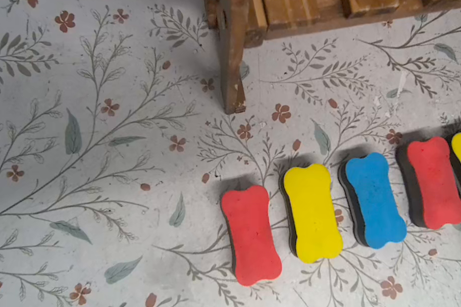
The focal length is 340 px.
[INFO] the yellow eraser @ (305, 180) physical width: 3.5cm
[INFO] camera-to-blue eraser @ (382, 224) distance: 27.4cm
